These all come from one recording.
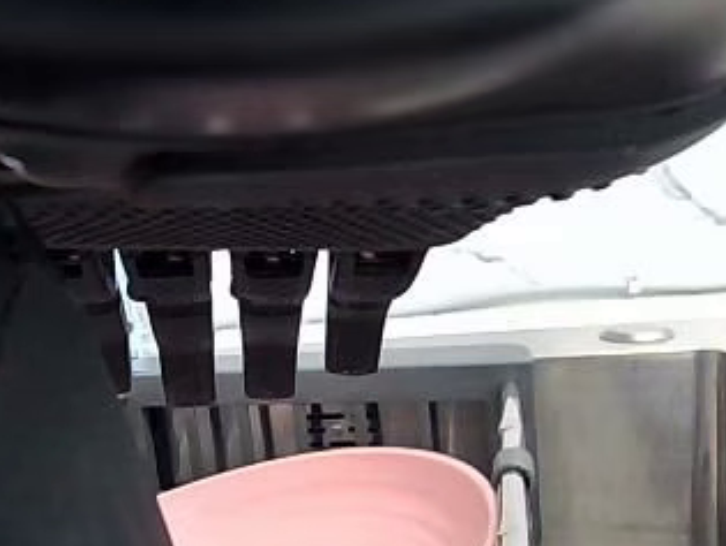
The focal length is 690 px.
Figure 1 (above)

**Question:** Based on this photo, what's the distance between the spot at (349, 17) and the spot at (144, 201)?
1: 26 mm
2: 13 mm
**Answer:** 1: 26 mm

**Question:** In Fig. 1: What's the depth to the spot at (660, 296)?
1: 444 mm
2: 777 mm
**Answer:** 1: 444 mm

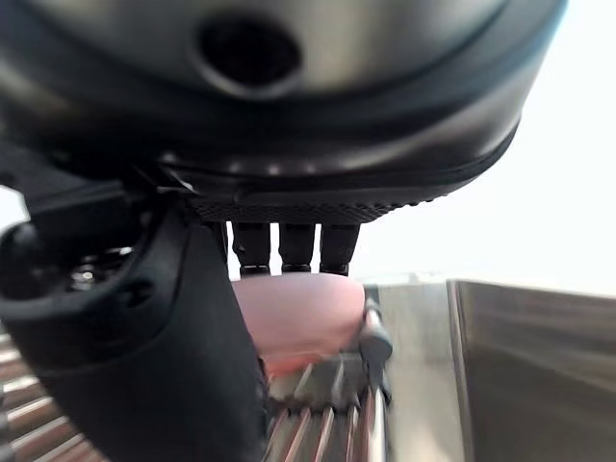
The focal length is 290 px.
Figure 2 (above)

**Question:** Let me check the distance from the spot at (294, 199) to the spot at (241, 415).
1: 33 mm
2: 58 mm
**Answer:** 2: 58 mm

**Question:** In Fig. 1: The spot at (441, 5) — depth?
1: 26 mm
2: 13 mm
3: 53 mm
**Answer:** 3: 53 mm

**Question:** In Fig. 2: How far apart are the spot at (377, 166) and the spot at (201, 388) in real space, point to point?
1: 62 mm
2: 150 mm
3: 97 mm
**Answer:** 1: 62 mm

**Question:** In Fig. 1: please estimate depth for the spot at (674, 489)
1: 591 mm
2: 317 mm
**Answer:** 2: 317 mm

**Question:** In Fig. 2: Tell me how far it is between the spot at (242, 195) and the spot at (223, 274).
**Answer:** 22 mm

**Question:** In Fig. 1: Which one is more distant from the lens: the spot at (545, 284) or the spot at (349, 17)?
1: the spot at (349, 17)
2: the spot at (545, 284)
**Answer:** 2: the spot at (545, 284)

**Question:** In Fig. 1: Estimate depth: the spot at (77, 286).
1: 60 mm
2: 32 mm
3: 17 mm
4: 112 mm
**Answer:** 4: 112 mm

